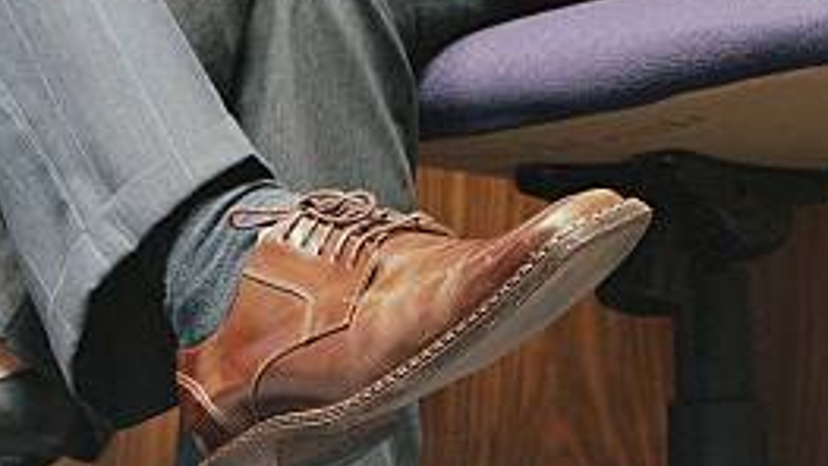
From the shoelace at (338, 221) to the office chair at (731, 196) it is 59 cm.
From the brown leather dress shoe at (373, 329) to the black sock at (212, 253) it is 13 cm.
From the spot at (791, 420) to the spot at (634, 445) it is 14 cm.
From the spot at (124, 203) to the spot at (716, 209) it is 61 cm.
